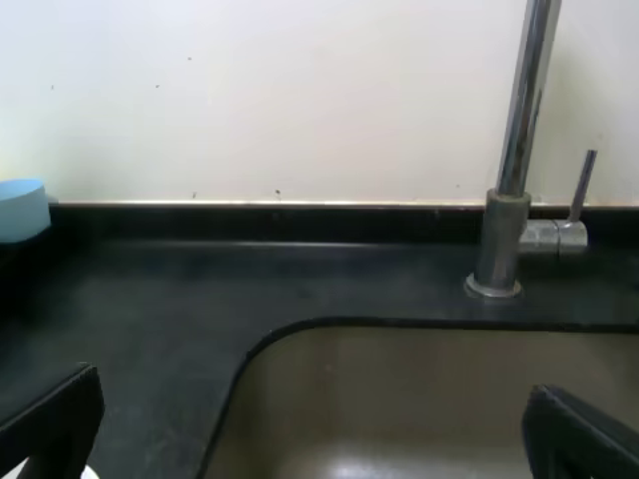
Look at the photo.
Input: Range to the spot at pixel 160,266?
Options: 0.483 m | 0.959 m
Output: 0.483 m
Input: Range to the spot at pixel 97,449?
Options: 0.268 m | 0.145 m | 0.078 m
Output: 0.268 m
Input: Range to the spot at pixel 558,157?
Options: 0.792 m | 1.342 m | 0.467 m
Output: 0.467 m
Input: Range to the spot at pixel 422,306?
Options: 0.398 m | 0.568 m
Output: 0.398 m
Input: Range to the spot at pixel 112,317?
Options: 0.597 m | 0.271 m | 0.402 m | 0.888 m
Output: 0.402 m
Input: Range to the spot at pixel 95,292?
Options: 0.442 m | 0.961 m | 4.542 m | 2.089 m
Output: 0.442 m
